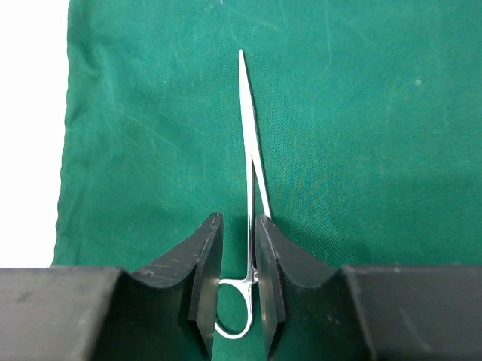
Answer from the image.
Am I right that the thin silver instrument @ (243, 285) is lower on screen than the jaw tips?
yes
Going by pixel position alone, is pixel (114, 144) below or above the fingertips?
above
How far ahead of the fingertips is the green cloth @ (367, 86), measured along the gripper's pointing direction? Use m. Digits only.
0.037
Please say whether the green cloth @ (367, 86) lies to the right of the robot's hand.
yes
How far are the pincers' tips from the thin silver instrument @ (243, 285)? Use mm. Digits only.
38
